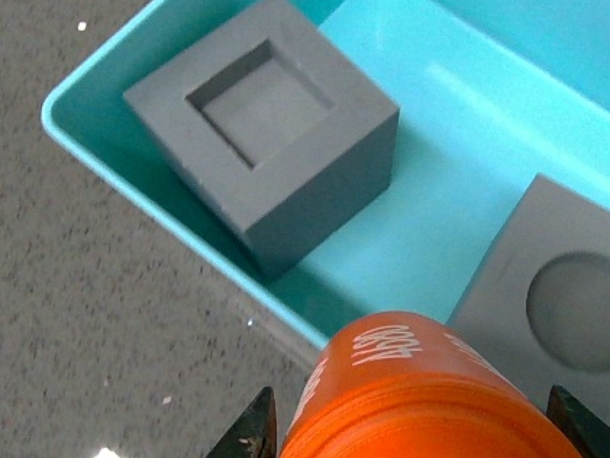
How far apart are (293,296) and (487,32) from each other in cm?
20.4

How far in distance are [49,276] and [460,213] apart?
0.23 m

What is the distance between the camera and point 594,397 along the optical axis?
0.21 metres

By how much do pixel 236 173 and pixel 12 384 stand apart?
17.4 cm

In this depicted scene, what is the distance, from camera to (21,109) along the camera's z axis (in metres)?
0.37

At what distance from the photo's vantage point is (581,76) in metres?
0.33

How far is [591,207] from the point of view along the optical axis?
23.4cm

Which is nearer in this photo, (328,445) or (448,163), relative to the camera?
(328,445)

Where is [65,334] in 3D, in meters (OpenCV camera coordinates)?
(-0.128, 0.057, 0.316)

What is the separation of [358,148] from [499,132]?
123mm

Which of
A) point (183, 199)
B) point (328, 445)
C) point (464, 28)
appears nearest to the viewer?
point (328, 445)

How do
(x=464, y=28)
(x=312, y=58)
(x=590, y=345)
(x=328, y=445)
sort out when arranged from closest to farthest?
(x=328, y=445), (x=590, y=345), (x=312, y=58), (x=464, y=28)

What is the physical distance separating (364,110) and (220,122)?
0.223 ft

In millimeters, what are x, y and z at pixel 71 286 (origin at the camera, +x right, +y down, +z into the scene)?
(-128, 32, 326)

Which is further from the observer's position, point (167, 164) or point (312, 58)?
point (167, 164)

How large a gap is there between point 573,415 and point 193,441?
24.1cm

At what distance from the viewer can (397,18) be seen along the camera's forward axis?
1.219 ft

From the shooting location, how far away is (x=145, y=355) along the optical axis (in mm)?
308

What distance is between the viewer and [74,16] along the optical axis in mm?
395

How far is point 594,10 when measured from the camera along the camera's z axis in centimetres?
29.5

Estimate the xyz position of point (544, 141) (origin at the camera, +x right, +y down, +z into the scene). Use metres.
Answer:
(0.140, -0.052, 0.333)

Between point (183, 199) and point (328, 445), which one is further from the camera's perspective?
point (183, 199)

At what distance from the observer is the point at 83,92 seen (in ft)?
0.84
